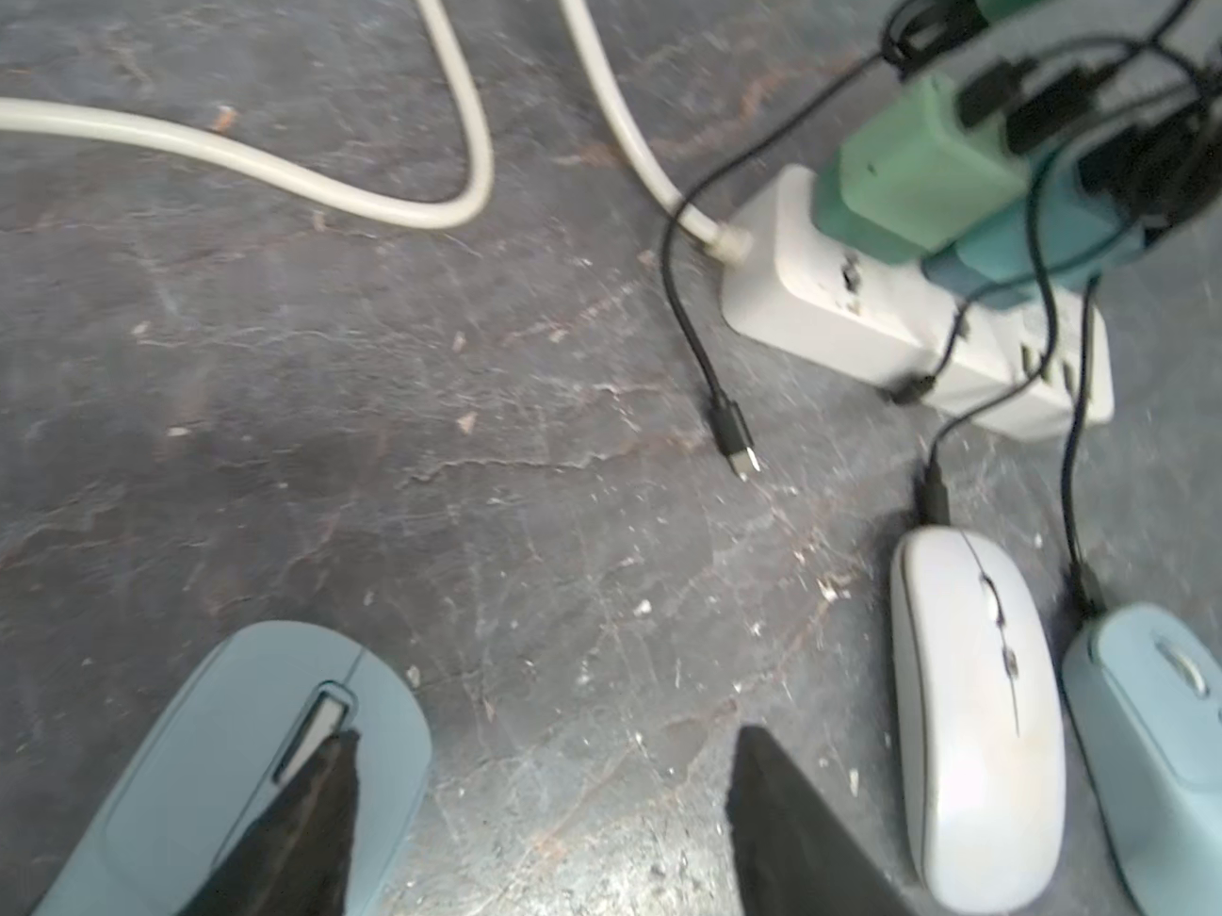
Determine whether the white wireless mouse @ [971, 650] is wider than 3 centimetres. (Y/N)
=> Y
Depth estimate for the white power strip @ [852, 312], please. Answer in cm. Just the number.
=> 20.9
